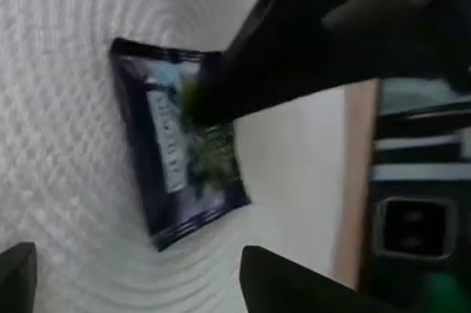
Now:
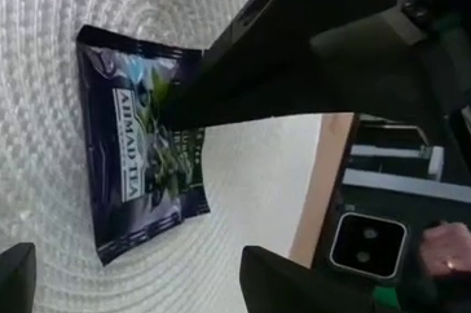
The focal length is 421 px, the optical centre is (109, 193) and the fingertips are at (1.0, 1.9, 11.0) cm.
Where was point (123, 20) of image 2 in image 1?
[148, 29]
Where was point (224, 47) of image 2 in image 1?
[241, 41]
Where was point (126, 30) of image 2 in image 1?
[151, 38]
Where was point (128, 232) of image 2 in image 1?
[178, 222]
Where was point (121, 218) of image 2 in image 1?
[171, 208]
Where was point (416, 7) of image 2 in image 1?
out of view
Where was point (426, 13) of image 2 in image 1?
out of view
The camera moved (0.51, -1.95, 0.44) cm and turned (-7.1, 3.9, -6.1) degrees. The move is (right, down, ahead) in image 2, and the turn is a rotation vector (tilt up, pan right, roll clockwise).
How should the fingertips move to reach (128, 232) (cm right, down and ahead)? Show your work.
In image 1: (178, 222)
Lens distortion: small
Without the rotation = (178, 222) rotated by (7.1, -3.9, 6.1) degrees = (148, 175)
Shift in y = 175 - 232 = -57 px
Pixels from centre = 175 - 193 = -18 px
Depth = (focal length * move down - pixels from centre * move ahead) / shift = (421 * (-1.95) - (-18) * 0.44) / (-57) = (-820.95 - (-7.92)) / (-57) = -813.03 / (-57) = 14.3 cm
Right of the camera = (x - centre x) * depth / focal length = (128 - 109) * 14.3 / 421 = 0.6 cm
Down from the camera = (y - centre y) * depth / focal length = (232 - 193) * 14.3 / 421 = 1.3 cm
Offset = (right, down, depth) - fingertips = (0.6, 1.3, 14.3) - (1.0, 1.9, 11.0) = (-0.4, -0.6, 3.3) cm
If I closed now, would that point be between the fingertips? no
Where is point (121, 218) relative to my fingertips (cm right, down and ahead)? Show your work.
In image 1: (171, 208)
Lens distortion: small
Without the rotation = (171, 208) rotated by (7.1, -3.9, 6.1) degrees = (143, 161)
Shift in y = 161 - 218 = -57 px
Pixels from centre = 161 - 193 = -32 px
Depth = (focal length * move down - pixels from centre * move ahead) / shift = (421 * (-1.95) - (-32) * 0.44) / (-57) = (-820.95 - (-14.08)) / (-57) = -806.87 / (-57) = 14.2 cm
Right of the camera = (x - centre x) * depth / focal length = (121 - 109) * 14.2 / 421 = 0.4 cm
Down from the camera = (y - centre y) * depth / focal length = (218 - 193) * 14.2 / 421 = 0.8 cm
Offset = (right, down, depth) - fingertips = (0.4, 0.8, 14.2) - (1.0, 1.9, 11.0) = (-0.6, -1.1, 3.2) cm
If I closed now, would that point be between the fingertips? no
